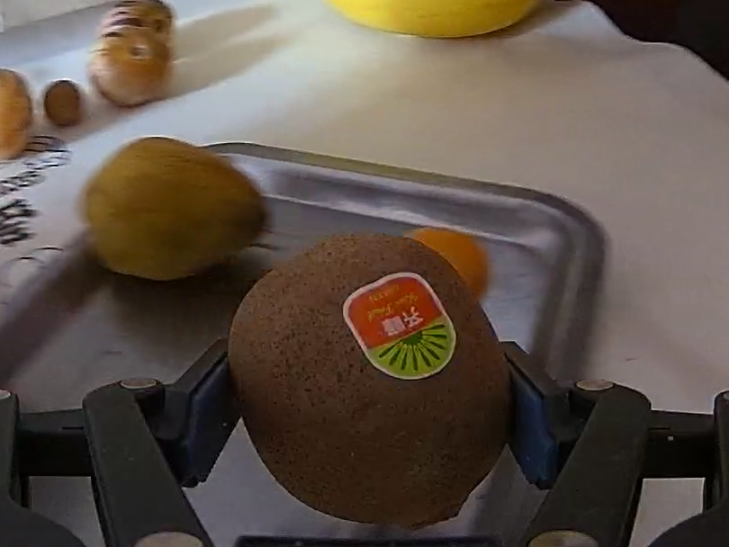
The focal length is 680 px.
Estimate the distance between the camera and the brown kiwi at [367, 380]. Answer in cm.

10.4

How wide is the brown kiwi at [367, 380], so I know how far to open the claw? Answer in cm.

4.7

